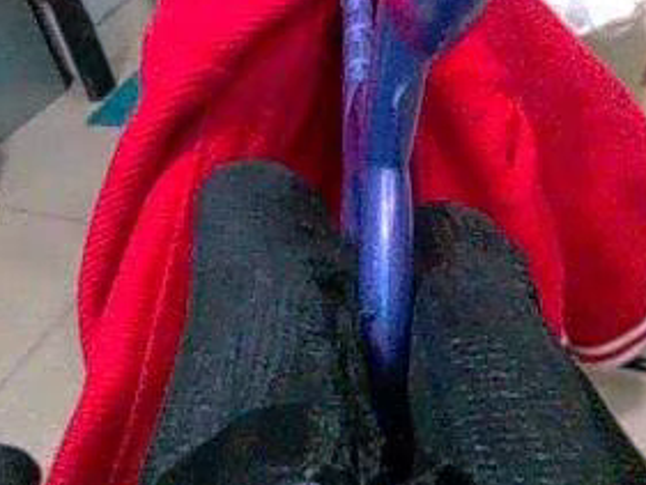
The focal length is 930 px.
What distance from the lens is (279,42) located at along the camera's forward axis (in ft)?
0.396

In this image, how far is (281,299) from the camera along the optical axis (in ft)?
0.228

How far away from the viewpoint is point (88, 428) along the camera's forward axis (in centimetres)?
11.5

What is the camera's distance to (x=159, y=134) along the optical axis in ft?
0.398

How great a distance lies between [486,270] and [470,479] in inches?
0.83

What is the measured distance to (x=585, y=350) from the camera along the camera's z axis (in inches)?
6.14

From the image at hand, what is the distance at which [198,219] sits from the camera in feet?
0.297

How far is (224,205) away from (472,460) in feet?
0.117

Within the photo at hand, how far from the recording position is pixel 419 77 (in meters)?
0.075

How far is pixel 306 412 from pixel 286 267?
0.58 inches

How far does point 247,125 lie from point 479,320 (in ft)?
0.197

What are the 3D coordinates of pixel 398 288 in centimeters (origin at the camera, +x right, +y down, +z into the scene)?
(0.6, 0.4, 7.8)

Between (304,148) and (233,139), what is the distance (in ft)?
0.035

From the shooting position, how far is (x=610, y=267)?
150 millimetres

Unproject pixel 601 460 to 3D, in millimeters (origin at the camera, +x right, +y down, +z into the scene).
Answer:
(18, 14, 63)

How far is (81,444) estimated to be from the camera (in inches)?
4.54

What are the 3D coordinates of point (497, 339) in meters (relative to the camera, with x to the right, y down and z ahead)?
(0.013, 0.007, 0.070)
